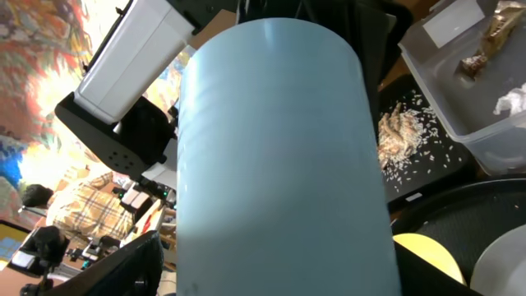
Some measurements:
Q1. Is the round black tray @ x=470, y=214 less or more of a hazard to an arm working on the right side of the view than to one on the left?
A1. more

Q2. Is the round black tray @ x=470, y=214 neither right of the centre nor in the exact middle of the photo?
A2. no

